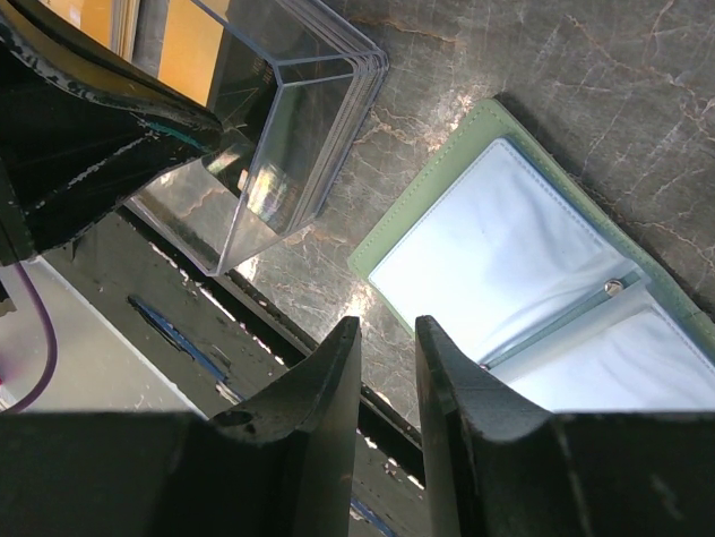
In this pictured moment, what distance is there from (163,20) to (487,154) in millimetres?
180

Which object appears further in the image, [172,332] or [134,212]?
[172,332]

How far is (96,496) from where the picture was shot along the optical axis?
31mm

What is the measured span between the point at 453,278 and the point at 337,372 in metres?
0.112

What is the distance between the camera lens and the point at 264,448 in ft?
0.141

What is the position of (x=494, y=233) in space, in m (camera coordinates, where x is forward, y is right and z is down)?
(0.178, 0.051, -0.013)

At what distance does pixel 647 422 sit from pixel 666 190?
0.145 m

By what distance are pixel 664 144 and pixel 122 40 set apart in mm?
254

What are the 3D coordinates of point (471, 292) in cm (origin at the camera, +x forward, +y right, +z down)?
(19.7, 4.7, 1.0)

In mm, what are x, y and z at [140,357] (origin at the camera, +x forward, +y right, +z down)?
(410, -175, 72)

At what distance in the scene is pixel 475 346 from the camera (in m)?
0.208

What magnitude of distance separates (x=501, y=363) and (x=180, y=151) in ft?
0.502

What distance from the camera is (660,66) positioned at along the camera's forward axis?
137 mm

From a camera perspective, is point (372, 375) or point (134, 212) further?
point (134, 212)

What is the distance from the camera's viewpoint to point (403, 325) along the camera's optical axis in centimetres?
23.3

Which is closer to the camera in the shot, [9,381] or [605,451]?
[605,451]

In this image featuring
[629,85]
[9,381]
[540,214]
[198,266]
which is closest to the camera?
[629,85]

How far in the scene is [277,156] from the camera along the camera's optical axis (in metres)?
0.179

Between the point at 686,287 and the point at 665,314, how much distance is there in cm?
1.4

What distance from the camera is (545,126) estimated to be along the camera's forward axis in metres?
0.162

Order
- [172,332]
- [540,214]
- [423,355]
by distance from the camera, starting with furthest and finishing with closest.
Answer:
1. [172,332]
2. [540,214]
3. [423,355]

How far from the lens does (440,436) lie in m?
0.076

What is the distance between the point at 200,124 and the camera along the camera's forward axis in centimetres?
18.2
